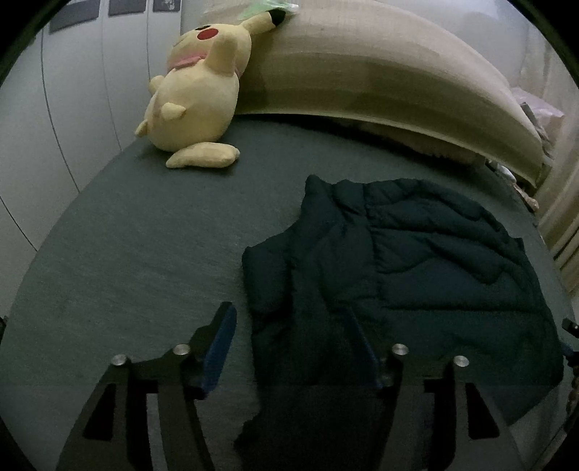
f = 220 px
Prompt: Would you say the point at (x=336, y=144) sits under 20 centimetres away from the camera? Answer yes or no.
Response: no

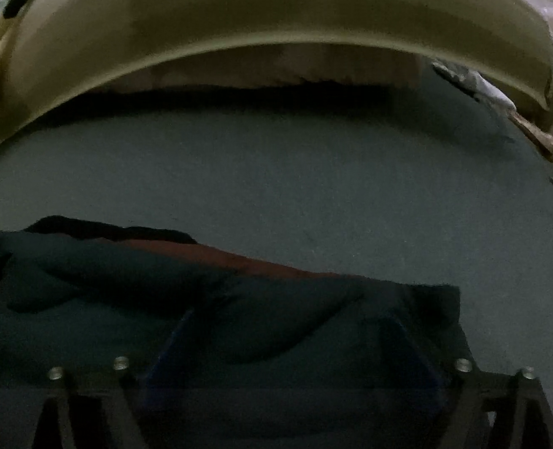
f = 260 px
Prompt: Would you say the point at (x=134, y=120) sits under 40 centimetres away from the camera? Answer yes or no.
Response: yes

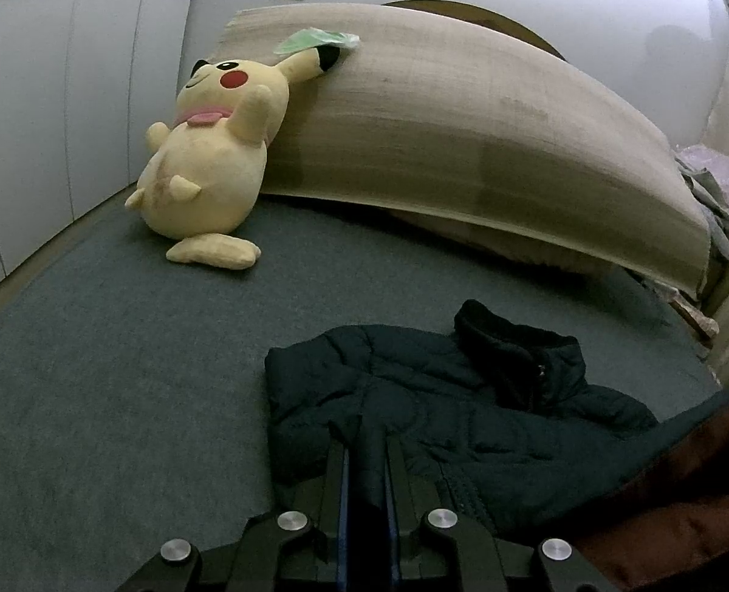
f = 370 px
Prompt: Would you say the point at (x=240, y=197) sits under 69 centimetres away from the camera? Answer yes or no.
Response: yes

